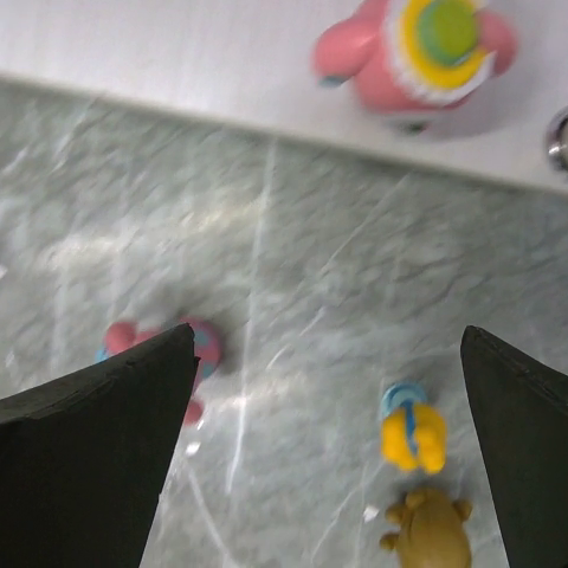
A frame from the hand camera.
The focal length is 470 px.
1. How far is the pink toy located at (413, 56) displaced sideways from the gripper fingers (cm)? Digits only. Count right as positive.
2.3
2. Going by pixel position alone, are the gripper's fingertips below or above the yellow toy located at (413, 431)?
above
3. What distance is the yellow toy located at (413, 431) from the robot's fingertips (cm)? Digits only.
8.4
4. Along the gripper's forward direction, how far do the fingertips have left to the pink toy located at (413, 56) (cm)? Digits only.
4.3
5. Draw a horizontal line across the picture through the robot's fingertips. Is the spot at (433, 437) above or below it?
below
